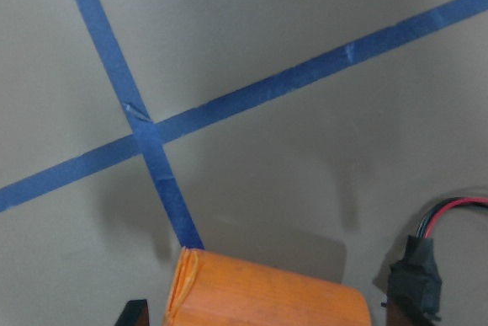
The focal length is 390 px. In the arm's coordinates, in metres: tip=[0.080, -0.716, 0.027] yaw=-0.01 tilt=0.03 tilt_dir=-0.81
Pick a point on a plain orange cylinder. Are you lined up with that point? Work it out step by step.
Plain orange cylinder: at (236, 312)
Going straight down, the gripper lands at: (264, 306)
Error right in the picture ~ -0.012 m
Error up in the picture ~ 0.003 m
Picture right, in the arm's axes = (cos(yaw), sin(yaw)) = (cos(-0.01), sin(-0.01)) = (1.000, -0.010)
Picture up, in the arm's axes = (-sin(yaw), cos(yaw)) = (0.010, 1.000)
Move = error right * picture right + error up * picture up = -0.012 * (1.000, -0.010) + 0.003 * (0.010, 1.000) = (-0.012, 0.003) m
Target = tip + move = (0.080, -0.716) + (-0.012, 0.003) = (0.068, -0.713) m
Distance to move = sqrt((-0.012)**2 + 0.003**2) = 0.012 m
Lined up (within 0.02 m)? 0.012 < 0.02, so yes
